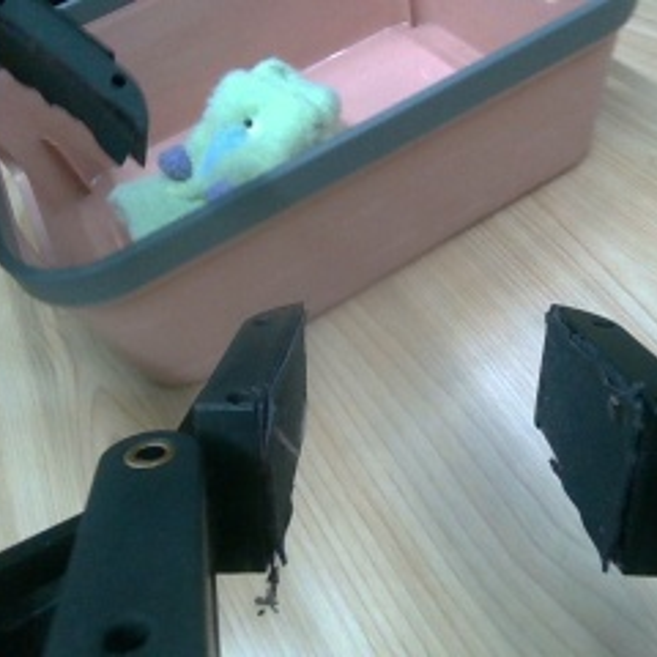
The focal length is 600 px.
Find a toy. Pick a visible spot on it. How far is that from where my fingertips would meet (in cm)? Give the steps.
Where the fingertips would meet: at (412, 373), depth ≈ 11.2 cm
Toy: at (272, 110), depth ≈ 27.0 cm
Ahead = object depth - fingertip depth = 27.0 - 11.2 = 15.8 cm
Right of the fingertips ≈ -5.1 cm
Down from the fingertips ≈ -10.8 cm
Straight-line distance = sqrt(ahead^2 + right^2 + down^2) = sqrt(15.8^2 + (-5.1)^2 + (-10.8)^2) = 19.8 cm
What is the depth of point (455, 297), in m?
0.258
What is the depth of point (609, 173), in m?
0.282
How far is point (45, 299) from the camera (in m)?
0.189
